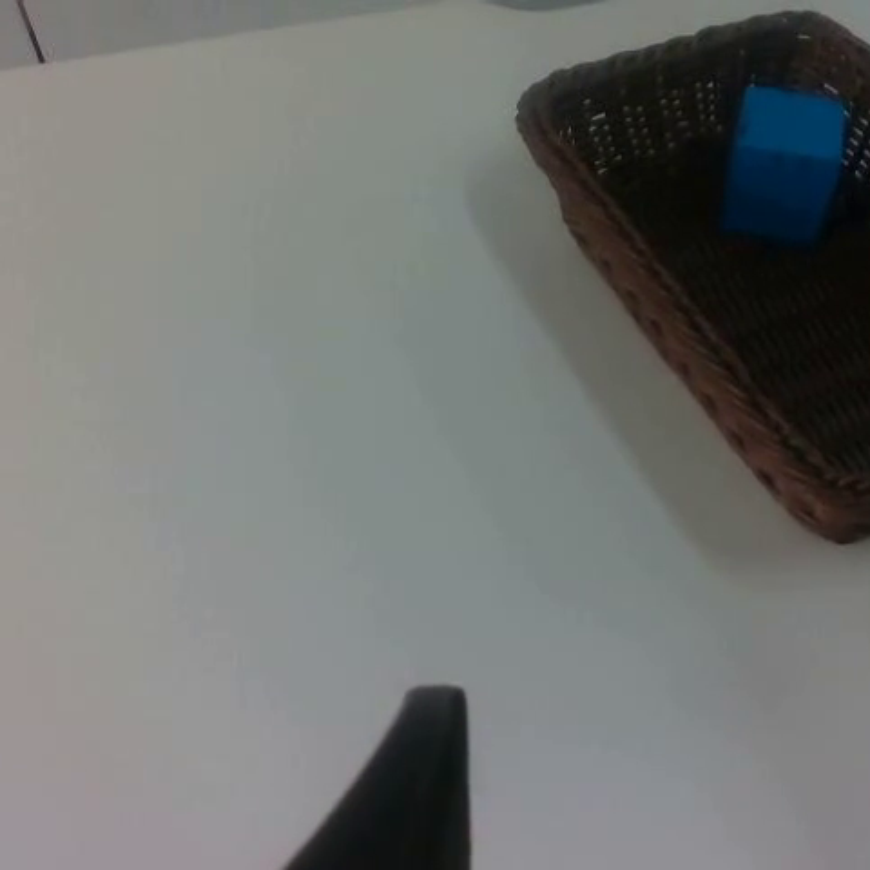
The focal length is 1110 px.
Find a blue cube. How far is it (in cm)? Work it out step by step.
Location: (789, 164)
Opposite edges: (771, 239), (799, 91)
Apparent size = √((799 - 771)² + (239 - 91)²) = 151 px
Actual size ≈ 7.1 cm
Depth = focal length × actual size / apparent size = 1110 × 7.1 / 151 = 52.2 cm
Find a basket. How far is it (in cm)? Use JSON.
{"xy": [675, 357], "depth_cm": 51.2}
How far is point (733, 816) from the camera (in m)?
0.395
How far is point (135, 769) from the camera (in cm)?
40.9
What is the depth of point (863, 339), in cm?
52.2
